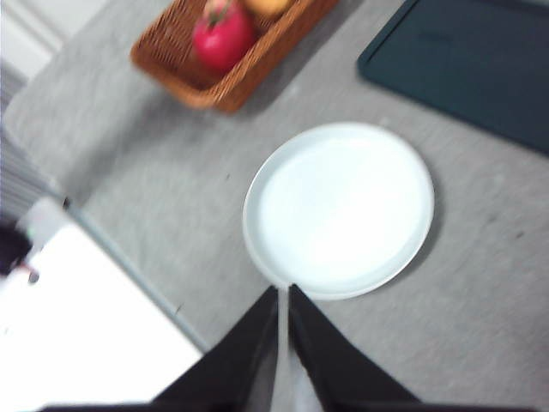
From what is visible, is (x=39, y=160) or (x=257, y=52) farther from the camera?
(x=39, y=160)

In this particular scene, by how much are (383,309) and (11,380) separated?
0.428 metres

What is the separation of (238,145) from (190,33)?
20.6 centimetres

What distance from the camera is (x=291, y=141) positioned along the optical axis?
0.420 metres

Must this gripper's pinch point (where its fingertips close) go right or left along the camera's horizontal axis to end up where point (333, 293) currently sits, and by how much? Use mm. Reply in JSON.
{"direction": "right", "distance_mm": 45}

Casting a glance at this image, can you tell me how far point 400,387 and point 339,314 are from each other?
0.287 meters

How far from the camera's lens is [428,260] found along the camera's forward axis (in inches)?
13.43

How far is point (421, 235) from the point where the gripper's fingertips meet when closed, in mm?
247

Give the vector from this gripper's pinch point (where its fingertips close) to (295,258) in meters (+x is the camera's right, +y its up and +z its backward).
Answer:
(0.013, -0.024, -0.258)

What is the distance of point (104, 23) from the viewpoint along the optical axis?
0.689 metres

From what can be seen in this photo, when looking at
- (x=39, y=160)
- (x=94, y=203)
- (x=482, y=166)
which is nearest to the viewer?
(x=482, y=166)

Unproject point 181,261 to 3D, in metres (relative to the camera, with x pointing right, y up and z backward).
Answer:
(-0.111, -0.063, -0.430)

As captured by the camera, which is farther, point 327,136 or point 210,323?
point 327,136

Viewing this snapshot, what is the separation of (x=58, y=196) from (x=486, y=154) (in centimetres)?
53.6

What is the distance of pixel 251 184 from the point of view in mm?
417

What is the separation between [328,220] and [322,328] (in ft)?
0.972

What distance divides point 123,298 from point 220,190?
16.1 centimetres

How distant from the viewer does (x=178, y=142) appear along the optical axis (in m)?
0.507

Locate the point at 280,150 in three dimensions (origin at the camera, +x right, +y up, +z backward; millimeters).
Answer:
(-1, 59, -421)

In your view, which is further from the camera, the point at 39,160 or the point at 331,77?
the point at 39,160

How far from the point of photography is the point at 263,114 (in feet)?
1.560

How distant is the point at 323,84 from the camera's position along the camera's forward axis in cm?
46.2

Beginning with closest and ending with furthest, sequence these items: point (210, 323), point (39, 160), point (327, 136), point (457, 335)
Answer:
1. point (457, 335)
2. point (210, 323)
3. point (327, 136)
4. point (39, 160)

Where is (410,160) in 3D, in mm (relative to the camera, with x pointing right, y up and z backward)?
(124, 42, -371)

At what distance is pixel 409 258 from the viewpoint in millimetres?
332

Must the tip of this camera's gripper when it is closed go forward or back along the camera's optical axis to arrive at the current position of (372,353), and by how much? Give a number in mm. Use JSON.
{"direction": "forward", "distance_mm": 204}

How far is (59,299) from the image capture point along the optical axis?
46.4cm
